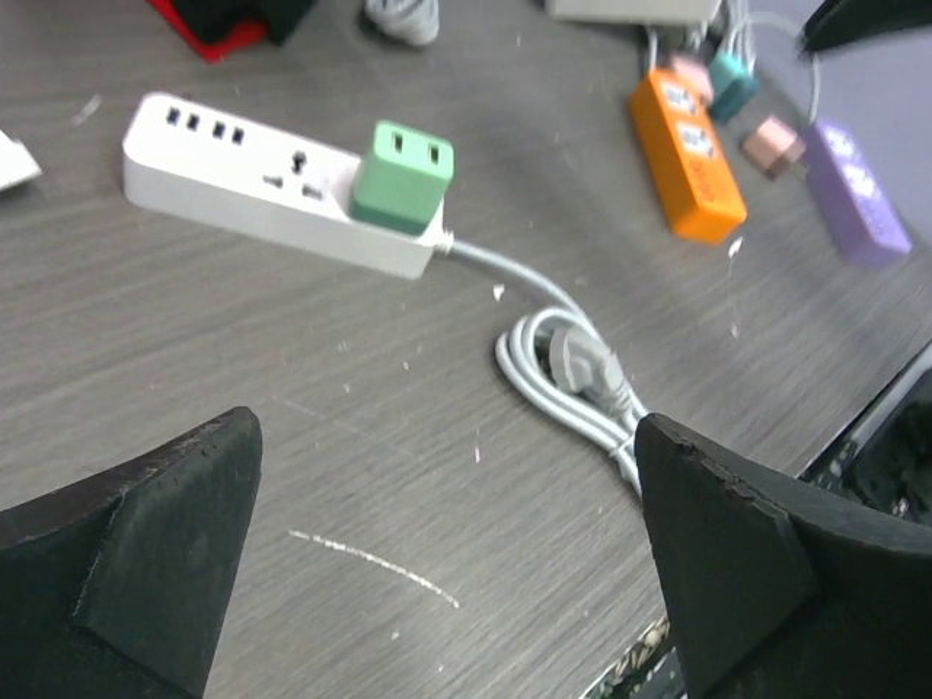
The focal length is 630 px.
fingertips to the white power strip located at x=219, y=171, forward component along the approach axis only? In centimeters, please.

17.9

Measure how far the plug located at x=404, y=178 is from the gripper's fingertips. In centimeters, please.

17.6

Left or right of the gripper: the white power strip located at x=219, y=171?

left

